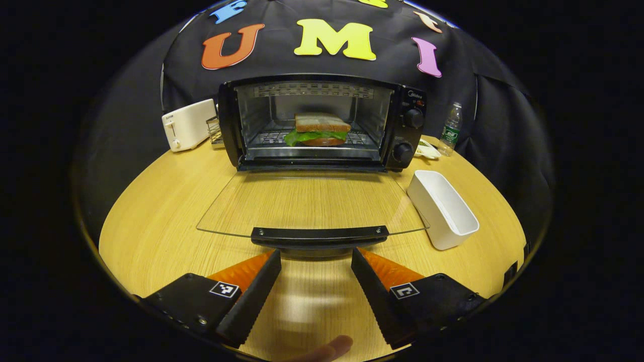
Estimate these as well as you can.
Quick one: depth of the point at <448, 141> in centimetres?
37.2
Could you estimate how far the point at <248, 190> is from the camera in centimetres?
25.2
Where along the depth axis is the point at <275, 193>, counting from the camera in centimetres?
24.8
